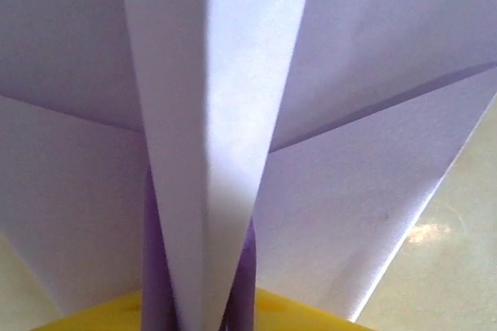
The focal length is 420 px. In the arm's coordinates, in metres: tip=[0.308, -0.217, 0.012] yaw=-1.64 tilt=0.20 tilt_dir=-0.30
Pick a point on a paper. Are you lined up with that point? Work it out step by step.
Paper: at (333, 122)
Where the gripper would land: (204, 304)
Offset right in the picture ≈ 0.025 m
Offset up in the picture ≈ 0.042 m
Picture right, in the arm's axes = (cos(yaw), sin(yaw)) = (cos(-1.64), sin(-1.64)) = (-0.069, -0.998)
Picture up, in the arm's axes = (-sin(yaw), cos(yaw)) = (0.998, -0.069)
Move = offset right × picture right + offset up × picture up = 0.025 × (-0.069, -0.998) + 0.042 × (0.998, -0.069) = (0.040, -0.028) m
Goal = tip + move = (0.308, -0.217) + (0.040, -0.028) = (0.348, -0.245) m
Distance to move = √(0.040² + (-0.028)²) = 0.049 m
Lined up (within 0.02 m)? 0.049 ≥ 0.02, so no
